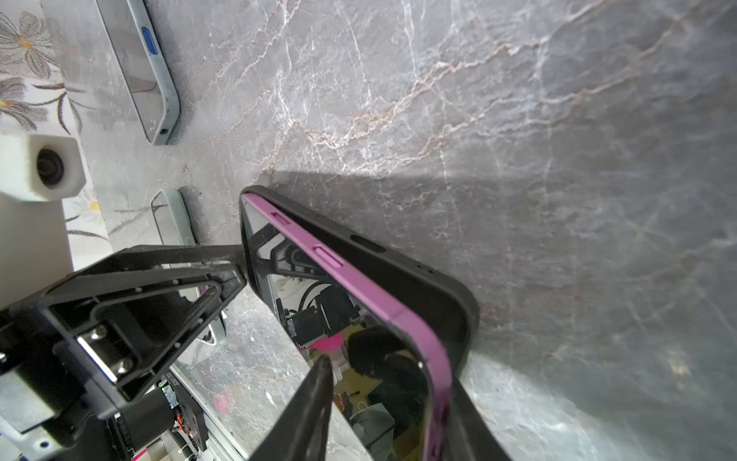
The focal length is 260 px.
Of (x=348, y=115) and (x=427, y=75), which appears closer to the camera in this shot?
(x=427, y=75)

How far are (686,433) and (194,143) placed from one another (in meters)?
0.297

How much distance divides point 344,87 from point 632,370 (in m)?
0.136

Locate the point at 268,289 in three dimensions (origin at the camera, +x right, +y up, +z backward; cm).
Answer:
(-6.1, -3.5, -14.4)

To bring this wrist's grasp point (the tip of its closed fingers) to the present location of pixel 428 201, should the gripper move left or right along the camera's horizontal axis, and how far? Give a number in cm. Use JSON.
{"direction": "right", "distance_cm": 2.1}

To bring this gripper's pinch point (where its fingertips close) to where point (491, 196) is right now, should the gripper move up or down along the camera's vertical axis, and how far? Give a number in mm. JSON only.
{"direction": "up", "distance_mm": 58}

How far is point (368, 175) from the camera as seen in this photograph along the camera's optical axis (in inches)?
4.57

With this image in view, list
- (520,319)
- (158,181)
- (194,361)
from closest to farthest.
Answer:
1. (520,319)
2. (158,181)
3. (194,361)

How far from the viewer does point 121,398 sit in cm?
13.4

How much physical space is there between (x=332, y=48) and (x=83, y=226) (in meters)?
0.740

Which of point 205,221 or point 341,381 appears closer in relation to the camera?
point 341,381

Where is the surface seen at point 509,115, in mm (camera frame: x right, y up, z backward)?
(40, 30, -80)

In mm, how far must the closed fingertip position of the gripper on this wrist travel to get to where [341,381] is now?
20

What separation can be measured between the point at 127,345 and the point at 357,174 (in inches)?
5.96

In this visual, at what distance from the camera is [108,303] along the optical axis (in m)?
0.130

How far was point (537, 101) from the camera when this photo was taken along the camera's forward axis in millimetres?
76

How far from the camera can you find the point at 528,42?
0.074m

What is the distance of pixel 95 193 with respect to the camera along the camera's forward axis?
547 millimetres

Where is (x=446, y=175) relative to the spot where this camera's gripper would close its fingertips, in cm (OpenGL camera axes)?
(2.6, 6.6, -0.1)

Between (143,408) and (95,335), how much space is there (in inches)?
15.36

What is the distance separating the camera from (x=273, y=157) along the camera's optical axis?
154 mm

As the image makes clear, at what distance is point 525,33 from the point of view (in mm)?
74

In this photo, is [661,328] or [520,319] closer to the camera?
[661,328]

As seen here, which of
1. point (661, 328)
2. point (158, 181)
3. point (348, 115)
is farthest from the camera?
point (158, 181)

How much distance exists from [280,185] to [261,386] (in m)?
0.186

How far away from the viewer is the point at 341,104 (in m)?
0.117

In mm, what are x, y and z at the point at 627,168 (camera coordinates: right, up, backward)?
(65, 13, -67)
